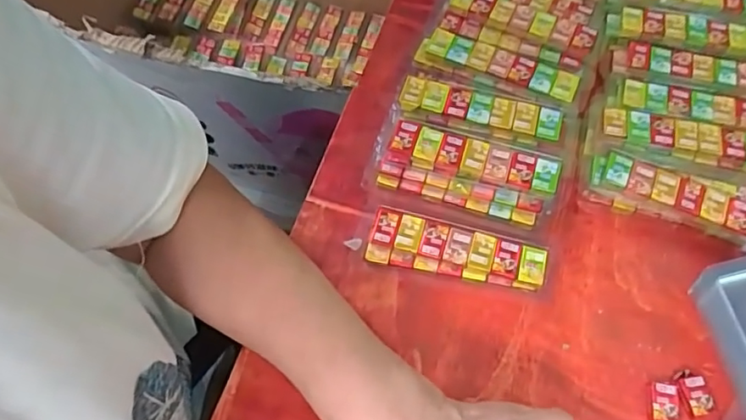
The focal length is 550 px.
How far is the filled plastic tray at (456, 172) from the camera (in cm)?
39.8
